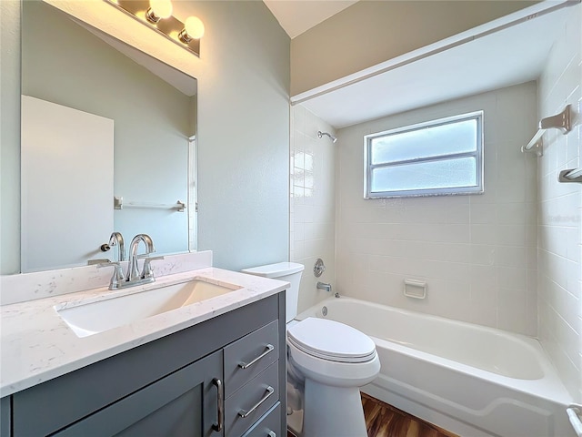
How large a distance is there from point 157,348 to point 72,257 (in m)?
0.59

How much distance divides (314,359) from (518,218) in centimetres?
173

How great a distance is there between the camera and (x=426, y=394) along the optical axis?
1401mm

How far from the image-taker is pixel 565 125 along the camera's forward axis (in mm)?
1086

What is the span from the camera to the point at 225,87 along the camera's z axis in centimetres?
142

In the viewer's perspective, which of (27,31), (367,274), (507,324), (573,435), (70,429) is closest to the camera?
(70,429)

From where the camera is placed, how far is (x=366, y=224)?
235cm

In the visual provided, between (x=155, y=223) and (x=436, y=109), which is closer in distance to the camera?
(x=155, y=223)

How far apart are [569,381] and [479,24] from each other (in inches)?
69.2

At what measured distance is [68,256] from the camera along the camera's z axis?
874 millimetres

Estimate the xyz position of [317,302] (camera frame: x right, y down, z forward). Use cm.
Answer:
(25, 77, 222)

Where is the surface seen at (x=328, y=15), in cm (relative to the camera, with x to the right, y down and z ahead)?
(26, -141, 168)

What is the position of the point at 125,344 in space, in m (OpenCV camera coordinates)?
(-0.35, 0.26, 0.51)

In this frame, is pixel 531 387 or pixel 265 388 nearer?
pixel 265 388

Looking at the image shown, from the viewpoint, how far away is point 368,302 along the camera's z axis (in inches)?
89.6

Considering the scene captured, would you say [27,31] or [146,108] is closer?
[27,31]

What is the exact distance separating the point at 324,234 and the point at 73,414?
6.72ft

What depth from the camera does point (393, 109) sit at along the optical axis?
212cm

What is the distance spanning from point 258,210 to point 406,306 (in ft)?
5.14

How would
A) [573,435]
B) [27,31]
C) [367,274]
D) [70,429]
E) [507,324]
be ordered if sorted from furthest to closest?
[367,274] → [507,324] → [573,435] → [27,31] → [70,429]

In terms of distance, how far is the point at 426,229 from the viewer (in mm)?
2049

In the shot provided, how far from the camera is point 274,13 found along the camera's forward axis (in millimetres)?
1731

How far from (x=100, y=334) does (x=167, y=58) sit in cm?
120
